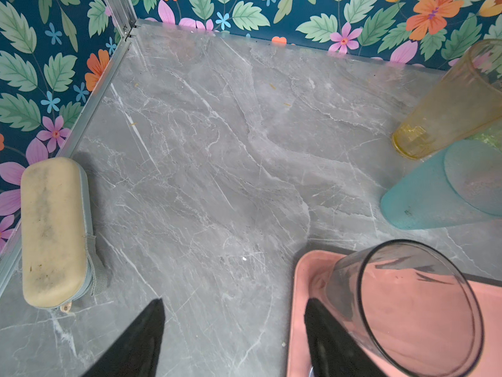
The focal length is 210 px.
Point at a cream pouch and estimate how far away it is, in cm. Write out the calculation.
Location: (64, 270)
Edge pixels: (40, 161), (69, 307)
Size in pixels = sqrt((69 - 40)^2 + (307 - 161)^2) = 149 px
True size: about 18.0 cm
Distance = focal length * true size / size in pixels = 210 * 18.0 / 149 = 25.4 cm
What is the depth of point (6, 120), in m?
0.31
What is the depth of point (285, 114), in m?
0.38
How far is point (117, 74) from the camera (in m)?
0.40
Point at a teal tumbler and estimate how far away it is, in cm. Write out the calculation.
Location: (465, 186)
Edge pixels: (445, 149), (457, 224)
Size in pixels = sqrt((457 - 445)^2 + (224 - 149)^2) = 76 px
True size: about 7.7 cm
Distance = focal length * true size / size in pixels = 210 * 7.7 / 76 = 21.3 cm
